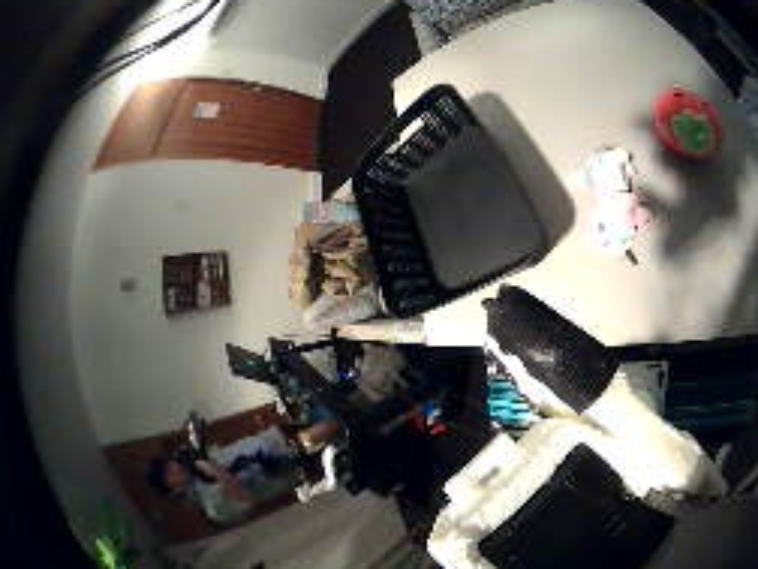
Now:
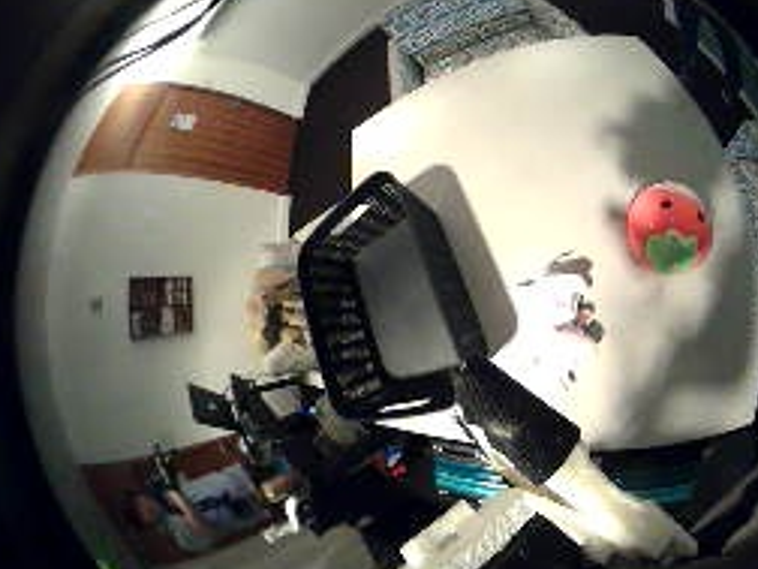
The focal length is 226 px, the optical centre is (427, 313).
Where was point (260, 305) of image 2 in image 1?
[302, 258]
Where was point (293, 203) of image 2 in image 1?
[323, 177]
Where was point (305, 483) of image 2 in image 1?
[344, 430]
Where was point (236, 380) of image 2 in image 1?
[275, 342]
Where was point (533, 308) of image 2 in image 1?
[590, 182]
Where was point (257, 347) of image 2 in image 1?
[299, 298]
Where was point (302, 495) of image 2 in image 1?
[340, 444]
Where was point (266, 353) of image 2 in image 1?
[308, 306]
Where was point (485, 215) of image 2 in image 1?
[532, 125]
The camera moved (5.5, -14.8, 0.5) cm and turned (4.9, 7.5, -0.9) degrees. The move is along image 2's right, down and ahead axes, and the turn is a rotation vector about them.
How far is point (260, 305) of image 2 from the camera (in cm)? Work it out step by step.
In image 1: (302, 258)
Lens distortion: too large to triangulate
Depth: about 81.6 cm
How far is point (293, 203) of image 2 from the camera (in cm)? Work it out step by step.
In image 1: (323, 177)
Lens distortion: too large to triangulate
Depth: about 226.3 cm
